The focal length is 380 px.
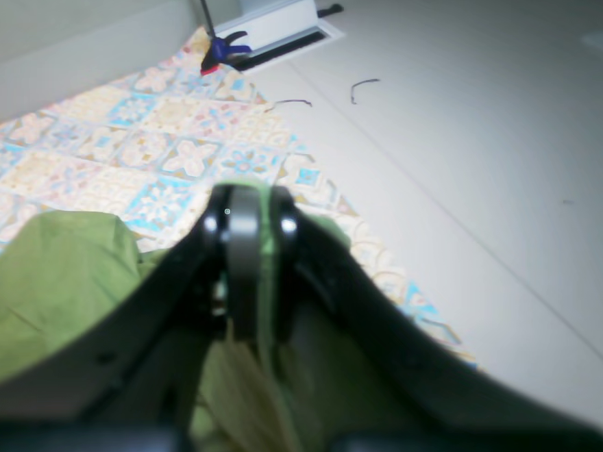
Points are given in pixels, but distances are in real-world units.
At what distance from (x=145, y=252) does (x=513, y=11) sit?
713 mm

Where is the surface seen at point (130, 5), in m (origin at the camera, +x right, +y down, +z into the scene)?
(-0.311, -0.402, 0.647)

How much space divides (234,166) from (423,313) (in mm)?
294

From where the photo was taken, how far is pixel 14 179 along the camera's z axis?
52.8 cm

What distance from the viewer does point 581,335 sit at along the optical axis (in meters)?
0.334

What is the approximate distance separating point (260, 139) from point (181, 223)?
0.171 metres

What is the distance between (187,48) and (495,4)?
1.863 feet

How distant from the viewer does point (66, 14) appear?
0.604 metres

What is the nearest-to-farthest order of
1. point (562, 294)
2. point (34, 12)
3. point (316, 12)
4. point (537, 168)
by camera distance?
1. point (562, 294)
2. point (537, 168)
3. point (34, 12)
4. point (316, 12)

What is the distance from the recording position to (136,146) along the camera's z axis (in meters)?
0.549

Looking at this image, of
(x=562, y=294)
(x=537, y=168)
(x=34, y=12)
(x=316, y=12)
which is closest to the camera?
(x=562, y=294)

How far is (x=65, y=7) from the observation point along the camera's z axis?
0.598 metres

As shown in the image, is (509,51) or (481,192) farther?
(509,51)

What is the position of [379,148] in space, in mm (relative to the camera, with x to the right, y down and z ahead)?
(96, -98, 491)

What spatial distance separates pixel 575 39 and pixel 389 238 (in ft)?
1.544

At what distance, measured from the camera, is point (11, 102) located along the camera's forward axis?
63.2 centimetres

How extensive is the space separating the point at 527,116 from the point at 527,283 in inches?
9.78

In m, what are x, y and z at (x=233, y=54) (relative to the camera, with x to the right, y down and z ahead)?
(-0.128, -0.319, 0.687)

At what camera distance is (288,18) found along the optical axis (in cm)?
71.2

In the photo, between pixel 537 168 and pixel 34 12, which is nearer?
pixel 537 168

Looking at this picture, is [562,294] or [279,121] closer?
[562,294]

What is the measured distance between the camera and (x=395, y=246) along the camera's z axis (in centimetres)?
39.7

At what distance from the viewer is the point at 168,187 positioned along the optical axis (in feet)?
1.595
